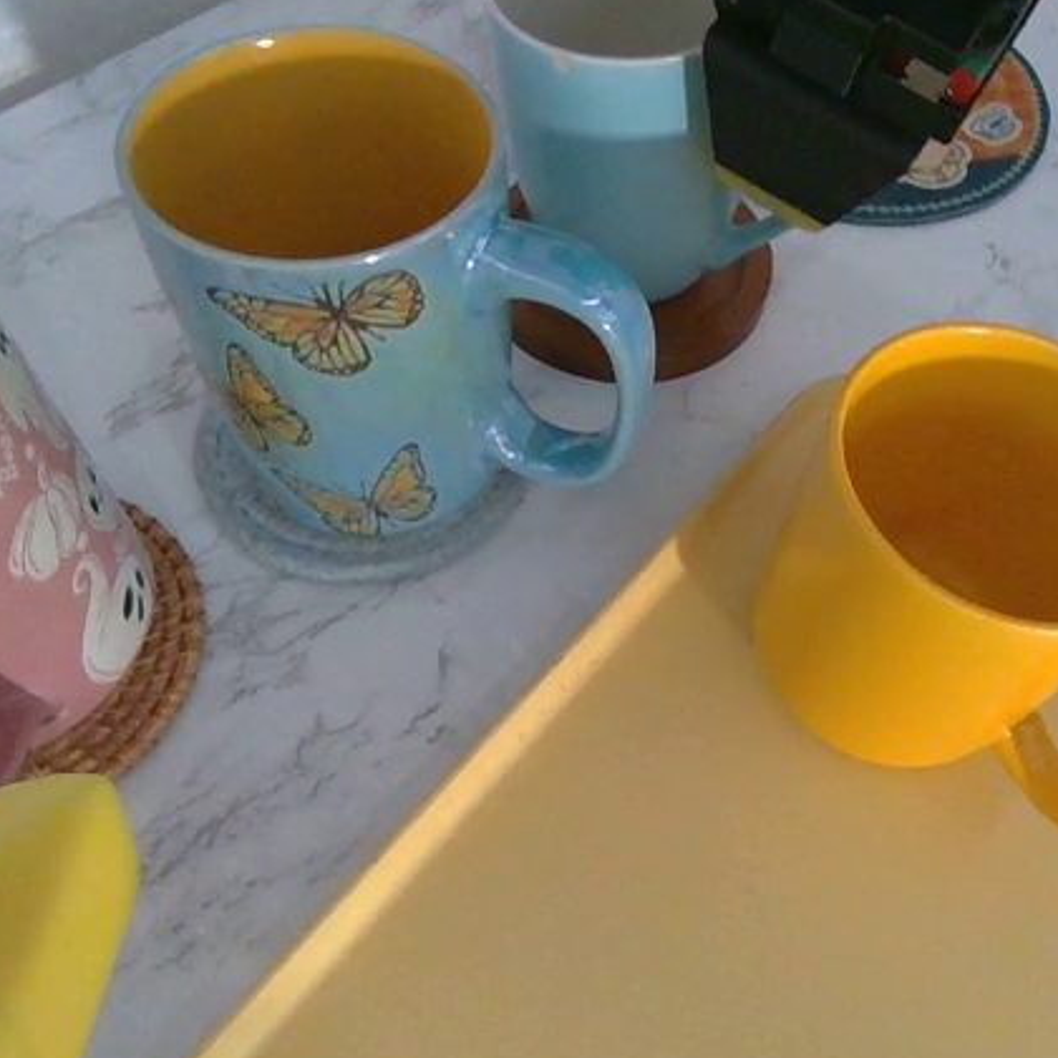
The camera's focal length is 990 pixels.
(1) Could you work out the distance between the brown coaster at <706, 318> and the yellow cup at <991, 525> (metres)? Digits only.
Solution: 0.129
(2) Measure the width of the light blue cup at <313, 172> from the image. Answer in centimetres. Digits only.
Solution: 9.3
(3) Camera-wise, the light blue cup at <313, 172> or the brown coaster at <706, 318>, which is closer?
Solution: light blue cup
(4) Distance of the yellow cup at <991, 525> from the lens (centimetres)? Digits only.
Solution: 27.8
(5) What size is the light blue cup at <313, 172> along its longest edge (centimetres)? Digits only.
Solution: 14.4
